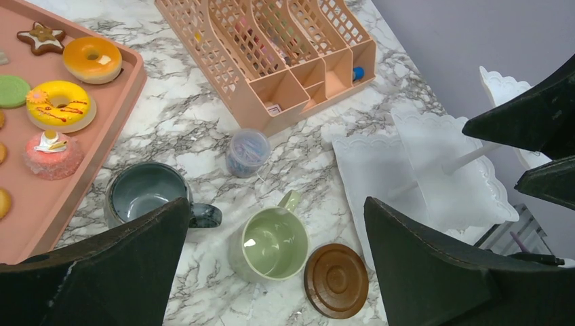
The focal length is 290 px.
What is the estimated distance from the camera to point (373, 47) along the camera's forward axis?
60.6 cm

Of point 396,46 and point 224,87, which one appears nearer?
point 224,87

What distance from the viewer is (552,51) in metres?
0.596

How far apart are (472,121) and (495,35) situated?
559 mm

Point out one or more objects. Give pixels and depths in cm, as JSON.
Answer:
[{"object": "grey-blue mug", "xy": [146, 194], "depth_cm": 36.3}]

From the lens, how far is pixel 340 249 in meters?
0.469

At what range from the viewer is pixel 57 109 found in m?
0.344

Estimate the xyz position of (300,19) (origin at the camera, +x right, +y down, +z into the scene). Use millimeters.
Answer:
(21, -305, 607)

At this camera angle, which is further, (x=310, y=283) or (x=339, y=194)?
(x=339, y=194)

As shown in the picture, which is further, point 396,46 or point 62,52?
point 396,46

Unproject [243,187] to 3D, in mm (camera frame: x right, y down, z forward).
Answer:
(-73, 33, 455)

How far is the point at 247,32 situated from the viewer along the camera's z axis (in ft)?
1.720

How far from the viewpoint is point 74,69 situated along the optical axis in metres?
0.377

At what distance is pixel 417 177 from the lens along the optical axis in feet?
1.347

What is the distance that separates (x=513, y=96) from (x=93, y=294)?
17.41 inches

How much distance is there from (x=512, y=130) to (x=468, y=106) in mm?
572

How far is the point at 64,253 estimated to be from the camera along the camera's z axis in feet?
0.261

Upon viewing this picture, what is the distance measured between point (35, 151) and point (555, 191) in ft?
1.538
